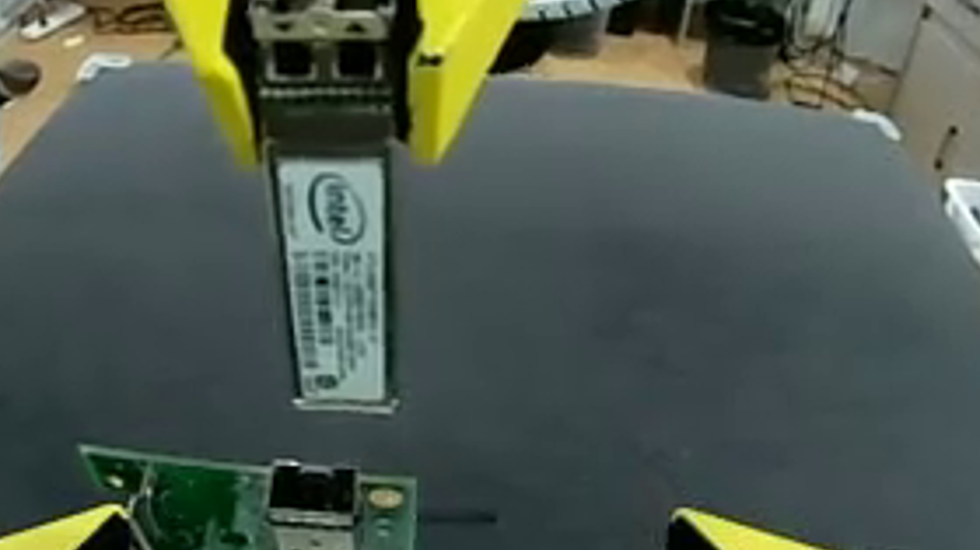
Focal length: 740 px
Width of the white label @ (x=334, y=197) please. Approx. 0.015 meters.
How far back from the lens is the white label @ (x=334, y=197)? Approx. 0.107 meters.
